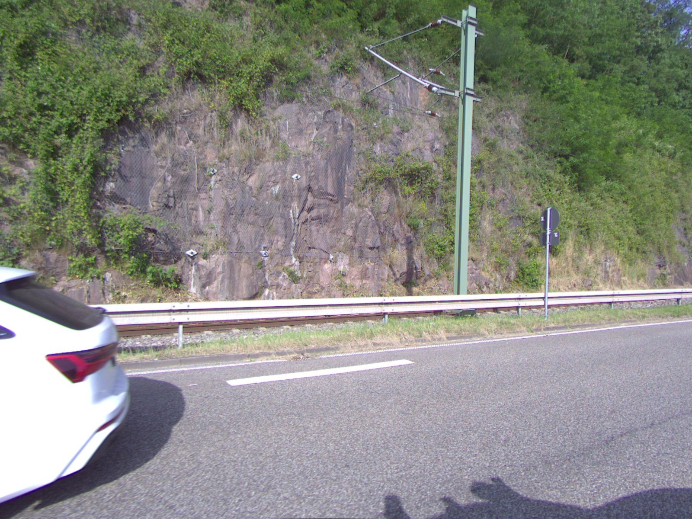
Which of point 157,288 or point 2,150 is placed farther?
point 2,150

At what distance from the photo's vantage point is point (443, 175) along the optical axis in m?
21.3

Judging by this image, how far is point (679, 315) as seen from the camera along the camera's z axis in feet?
41.2

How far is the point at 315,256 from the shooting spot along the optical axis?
16.3 meters

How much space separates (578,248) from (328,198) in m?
16.9

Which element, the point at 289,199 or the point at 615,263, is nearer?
the point at 289,199

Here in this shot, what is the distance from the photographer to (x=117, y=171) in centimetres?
1252

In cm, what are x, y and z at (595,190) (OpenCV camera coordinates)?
(1705, -454, 2992)

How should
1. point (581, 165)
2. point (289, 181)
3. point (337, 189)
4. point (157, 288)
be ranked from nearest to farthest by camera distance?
point (157, 288)
point (289, 181)
point (337, 189)
point (581, 165)

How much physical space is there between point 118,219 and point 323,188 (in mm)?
7211

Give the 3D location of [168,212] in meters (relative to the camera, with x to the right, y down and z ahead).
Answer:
(-5.66, -1.45, 13.38)

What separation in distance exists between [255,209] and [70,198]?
5498 mm

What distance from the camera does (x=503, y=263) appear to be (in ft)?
74.1

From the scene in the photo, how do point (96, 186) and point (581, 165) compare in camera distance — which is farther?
point (581, 165)

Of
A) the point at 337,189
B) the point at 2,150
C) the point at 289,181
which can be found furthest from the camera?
the point at 337,189

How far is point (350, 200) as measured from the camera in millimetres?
17007

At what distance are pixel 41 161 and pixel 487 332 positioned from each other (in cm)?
1258

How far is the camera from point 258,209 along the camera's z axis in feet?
48.6

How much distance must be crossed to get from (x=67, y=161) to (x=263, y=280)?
6.64 meters

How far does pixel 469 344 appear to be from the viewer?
7.55 metres

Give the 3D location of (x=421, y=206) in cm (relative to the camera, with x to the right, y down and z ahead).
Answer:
(334, -227, 1906)

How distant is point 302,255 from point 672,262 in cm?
3248

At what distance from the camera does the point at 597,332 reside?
9.25 meters
